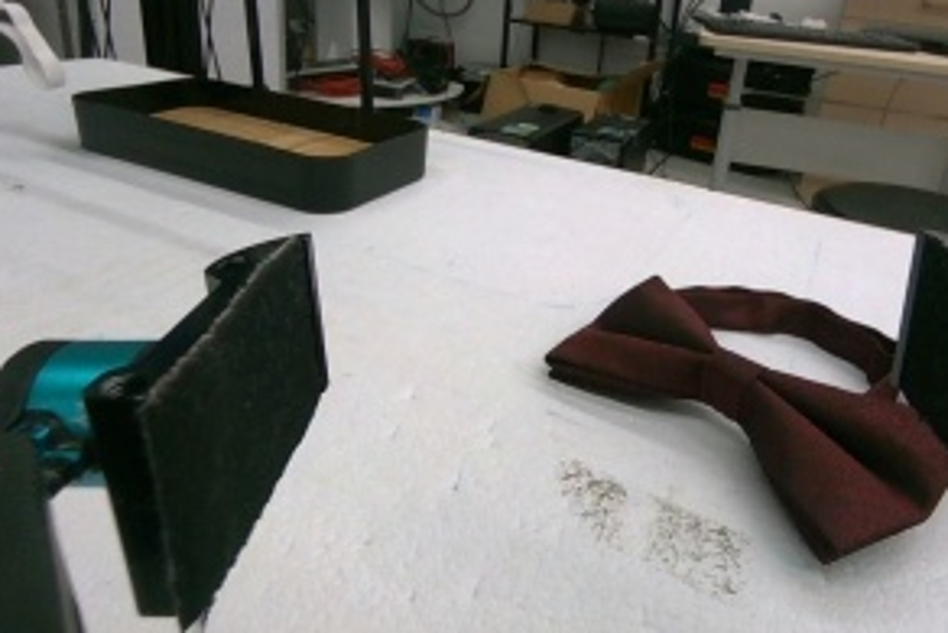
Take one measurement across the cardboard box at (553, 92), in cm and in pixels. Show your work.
Physical size ~ 61.7 cm
Edges: (484, 94), (640, 90)
Size in pixels = sqrt((640 - 484)**2 + (94 - 90)**2) = 156 px
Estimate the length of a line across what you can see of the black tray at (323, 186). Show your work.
Physical size ~ 20.3 cm
Edges: (76, 109), (420, 176)
Size in pixels = sqrt((420 - 76)**2 + (176 - 109)**2) = 350 px
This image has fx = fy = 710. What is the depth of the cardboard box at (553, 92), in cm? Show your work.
Distance = focal length * physical size / size in pixels = 710 * 61.7 / 156 = 280.8 cm
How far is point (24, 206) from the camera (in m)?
0.328
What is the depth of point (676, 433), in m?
0.214
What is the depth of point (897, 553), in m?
0.176
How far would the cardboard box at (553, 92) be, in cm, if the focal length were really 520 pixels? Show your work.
Distance = focal length * physical size / size in pixels = 520 * 61.7 / 156 = 205.7 cm
